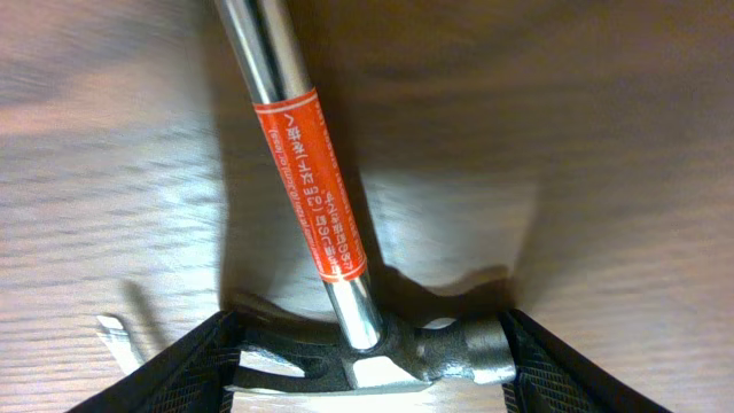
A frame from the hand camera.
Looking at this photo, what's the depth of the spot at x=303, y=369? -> The depth is 3.7 in.
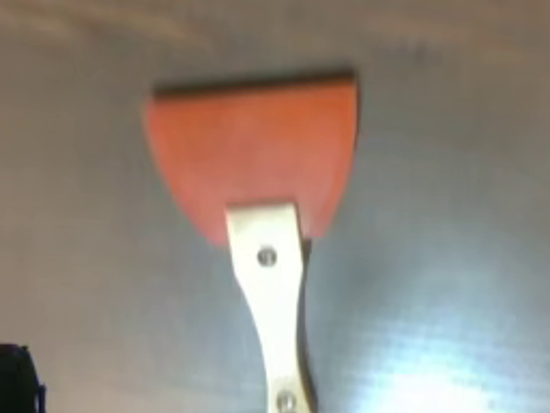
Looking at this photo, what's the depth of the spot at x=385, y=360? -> The depth is 14.1 in.
